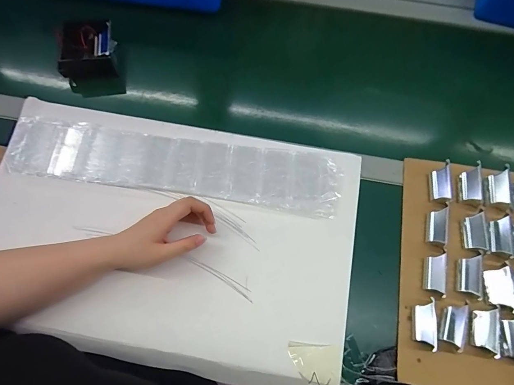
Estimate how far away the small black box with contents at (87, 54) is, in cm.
50.9
